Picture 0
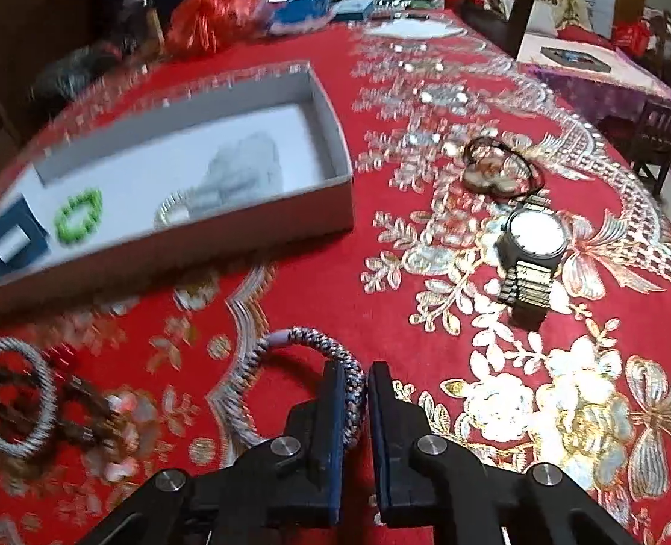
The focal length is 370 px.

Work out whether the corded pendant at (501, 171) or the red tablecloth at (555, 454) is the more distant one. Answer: corded pendant
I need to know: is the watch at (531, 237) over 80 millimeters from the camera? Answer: yes
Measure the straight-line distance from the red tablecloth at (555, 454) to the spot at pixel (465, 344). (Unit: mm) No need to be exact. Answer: 62
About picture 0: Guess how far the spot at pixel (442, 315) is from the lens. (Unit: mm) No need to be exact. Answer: 163
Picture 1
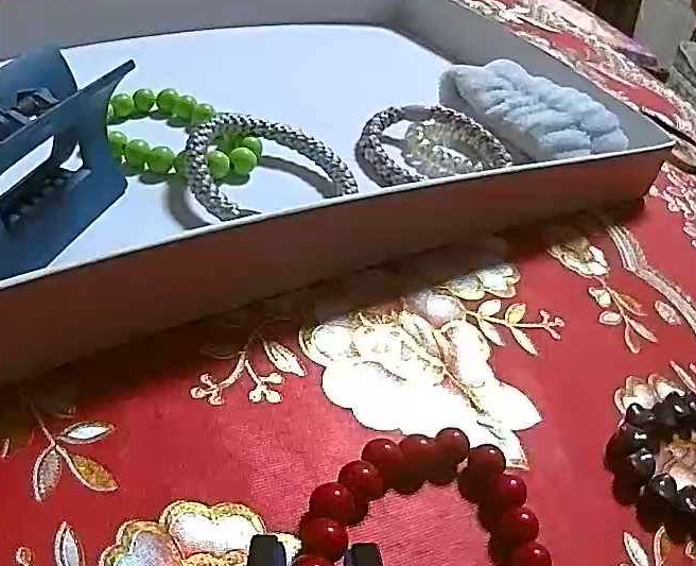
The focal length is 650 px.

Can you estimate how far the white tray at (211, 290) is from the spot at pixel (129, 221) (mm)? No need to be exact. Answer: 48
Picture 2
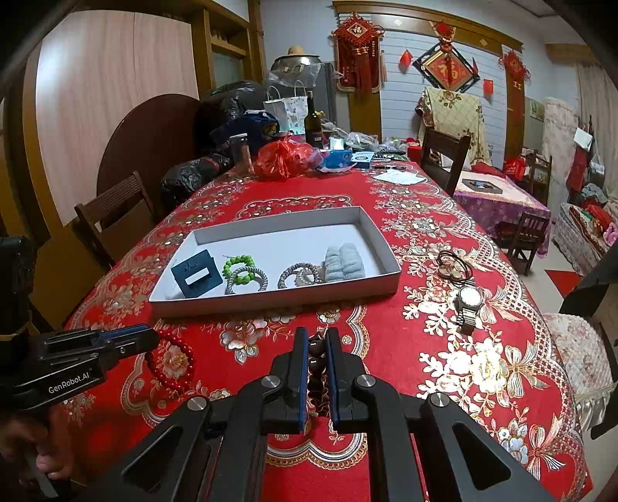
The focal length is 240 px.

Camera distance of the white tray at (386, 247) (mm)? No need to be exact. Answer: 322
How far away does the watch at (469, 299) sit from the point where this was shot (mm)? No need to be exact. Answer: 250
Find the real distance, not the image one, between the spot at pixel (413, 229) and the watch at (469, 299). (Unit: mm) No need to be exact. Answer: 206
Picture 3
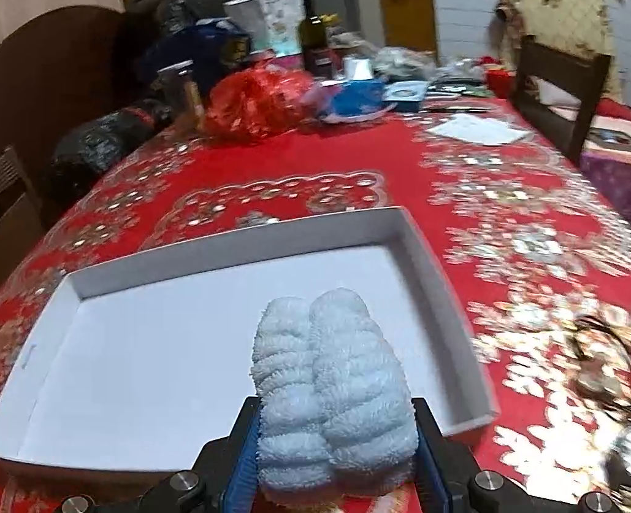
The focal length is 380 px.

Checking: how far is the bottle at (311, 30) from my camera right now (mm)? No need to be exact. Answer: 814
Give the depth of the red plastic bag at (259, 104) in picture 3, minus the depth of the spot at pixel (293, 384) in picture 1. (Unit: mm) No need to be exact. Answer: 494
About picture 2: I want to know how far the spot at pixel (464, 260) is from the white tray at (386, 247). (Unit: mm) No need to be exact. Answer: 143
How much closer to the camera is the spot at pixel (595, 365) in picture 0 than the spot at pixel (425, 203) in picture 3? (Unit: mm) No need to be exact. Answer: 257
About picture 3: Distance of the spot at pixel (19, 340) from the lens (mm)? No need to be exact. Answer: 317
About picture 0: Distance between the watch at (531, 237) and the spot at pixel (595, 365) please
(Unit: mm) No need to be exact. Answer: 72
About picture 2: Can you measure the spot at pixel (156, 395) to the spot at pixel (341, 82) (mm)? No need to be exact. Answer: 2915
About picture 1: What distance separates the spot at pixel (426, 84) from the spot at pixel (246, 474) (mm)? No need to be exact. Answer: 254
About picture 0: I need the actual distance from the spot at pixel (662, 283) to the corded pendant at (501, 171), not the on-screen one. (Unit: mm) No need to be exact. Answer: 130
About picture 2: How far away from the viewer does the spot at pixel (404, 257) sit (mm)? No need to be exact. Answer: 350
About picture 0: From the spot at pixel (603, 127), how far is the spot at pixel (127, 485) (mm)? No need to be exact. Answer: 1995
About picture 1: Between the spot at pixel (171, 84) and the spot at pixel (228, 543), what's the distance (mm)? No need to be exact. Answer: 214
